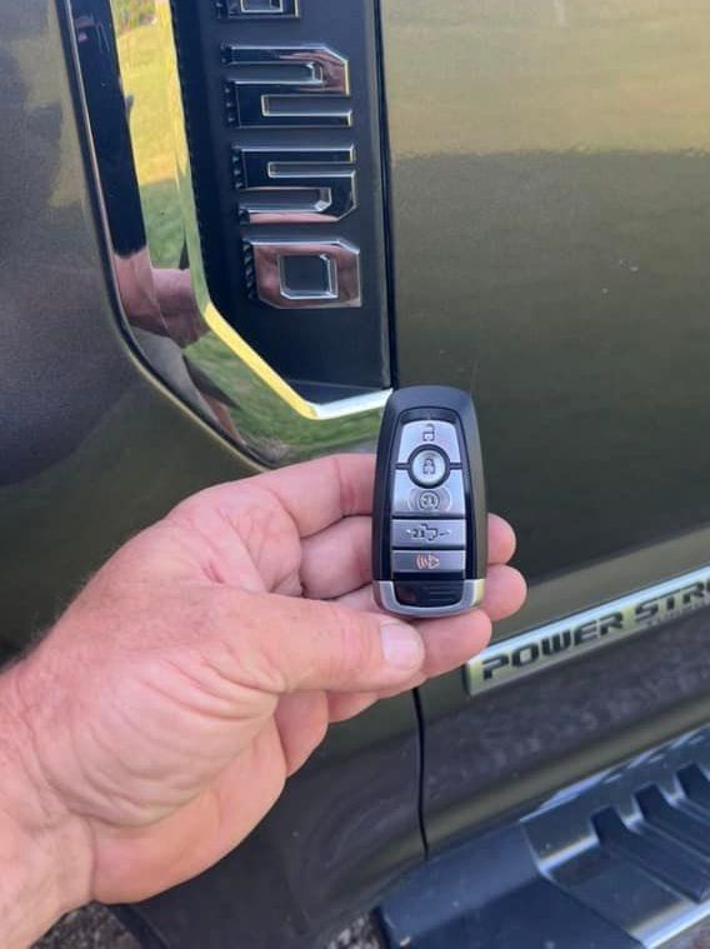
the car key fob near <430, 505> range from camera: 550 mm.
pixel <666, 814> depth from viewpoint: 747 mm.
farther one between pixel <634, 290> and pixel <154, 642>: Pixel <634, 290>.
